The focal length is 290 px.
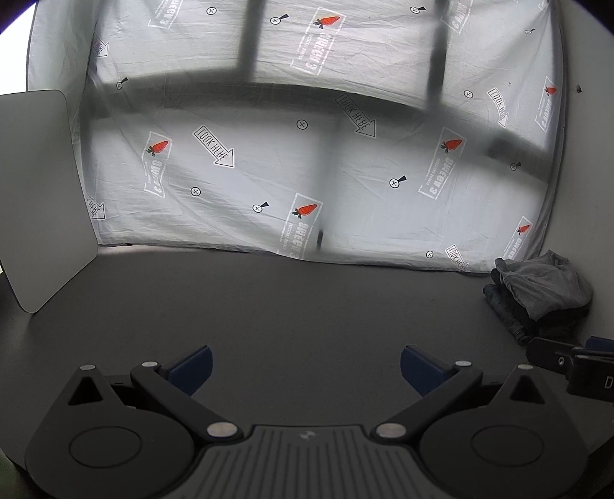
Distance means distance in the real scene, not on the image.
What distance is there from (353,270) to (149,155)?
71.9cm

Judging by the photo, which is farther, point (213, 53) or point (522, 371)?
point (213, 53)

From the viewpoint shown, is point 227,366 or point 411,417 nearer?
point 411,417

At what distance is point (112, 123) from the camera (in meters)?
0.637

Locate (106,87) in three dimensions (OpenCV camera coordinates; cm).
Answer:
(-62.2, -59.8, 57.5)

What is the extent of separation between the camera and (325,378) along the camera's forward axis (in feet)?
1.579

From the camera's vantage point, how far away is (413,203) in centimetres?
80.7

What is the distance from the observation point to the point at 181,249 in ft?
2.802

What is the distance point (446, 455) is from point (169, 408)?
2.80 inches

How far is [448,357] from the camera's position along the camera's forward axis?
561mm

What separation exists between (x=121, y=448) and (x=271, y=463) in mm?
35

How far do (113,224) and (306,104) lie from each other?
2.331ft

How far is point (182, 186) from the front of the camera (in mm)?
766

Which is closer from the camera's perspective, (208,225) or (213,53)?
(213,53)

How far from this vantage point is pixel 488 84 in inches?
23.70

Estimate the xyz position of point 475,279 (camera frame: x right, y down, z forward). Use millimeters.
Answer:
(627, 1, 932)

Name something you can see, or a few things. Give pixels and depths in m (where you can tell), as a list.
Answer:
- dark grey counter [307,307]: 0.671 m
- pale grey board [38,200]
- crumpled grey garment [544,284]: 0.622 m

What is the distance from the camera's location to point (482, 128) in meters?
0.674
